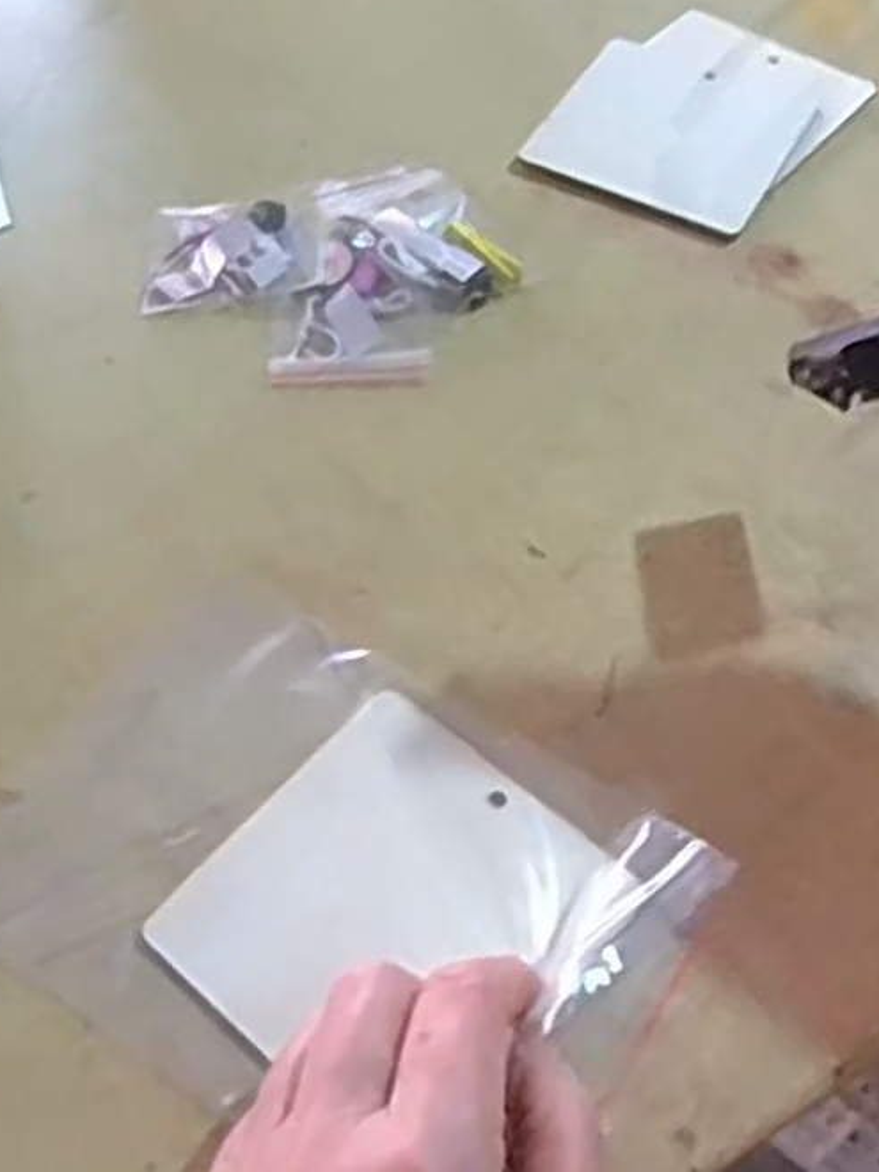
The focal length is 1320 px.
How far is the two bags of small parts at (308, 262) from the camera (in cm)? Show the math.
Endpoints: (143, 315), (506, 251)
True size ≈ 13.9 cm
Size in pixels = sqrt((506 - 143)^2 + (315 - 251)^2) = 369 px
Depth = focal length * true size / size in pixels = 1320 * 13.9 / 369 = 49.7 cm
